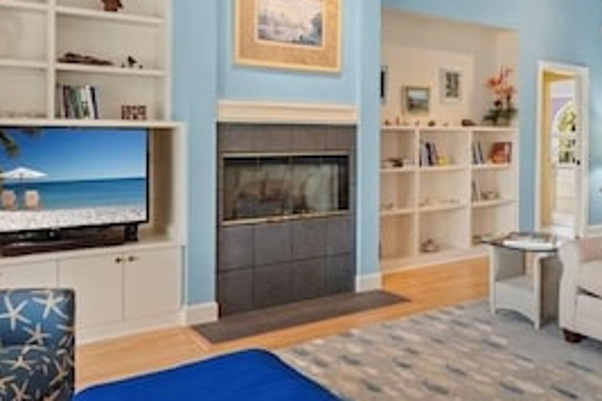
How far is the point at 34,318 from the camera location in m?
2.43

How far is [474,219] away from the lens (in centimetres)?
603

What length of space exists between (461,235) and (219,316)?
2710mm

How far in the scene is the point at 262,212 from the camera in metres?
4.33

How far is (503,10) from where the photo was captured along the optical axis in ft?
18.4

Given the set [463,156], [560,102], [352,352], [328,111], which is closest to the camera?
[352,352]

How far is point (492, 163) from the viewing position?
5836mm

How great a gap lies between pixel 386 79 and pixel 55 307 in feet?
12.4

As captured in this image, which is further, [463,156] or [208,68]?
[463,156]

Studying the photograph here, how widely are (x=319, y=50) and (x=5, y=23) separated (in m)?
2.02

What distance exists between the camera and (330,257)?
14.9 ft

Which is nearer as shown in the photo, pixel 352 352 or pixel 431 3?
pixel 352 352

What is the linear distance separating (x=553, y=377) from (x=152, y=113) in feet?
9.81

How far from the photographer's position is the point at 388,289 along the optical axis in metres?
4.71

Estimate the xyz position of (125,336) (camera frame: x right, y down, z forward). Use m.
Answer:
(-1.02, 0.79, 3.86)

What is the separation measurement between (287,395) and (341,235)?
2752 mm

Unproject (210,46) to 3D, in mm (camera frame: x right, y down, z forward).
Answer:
(-572, -1037, 3919)

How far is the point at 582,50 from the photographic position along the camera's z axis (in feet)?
20.8

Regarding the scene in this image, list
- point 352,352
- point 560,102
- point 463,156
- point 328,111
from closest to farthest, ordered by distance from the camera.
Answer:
point 352,352
point 328,111
point 463,156
point 560,102

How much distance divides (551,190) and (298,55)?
4.59 metres

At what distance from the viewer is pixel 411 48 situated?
5536 mm

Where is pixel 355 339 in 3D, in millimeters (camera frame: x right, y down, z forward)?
(347, 796, 3593)

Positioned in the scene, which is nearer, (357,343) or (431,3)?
(357,343)
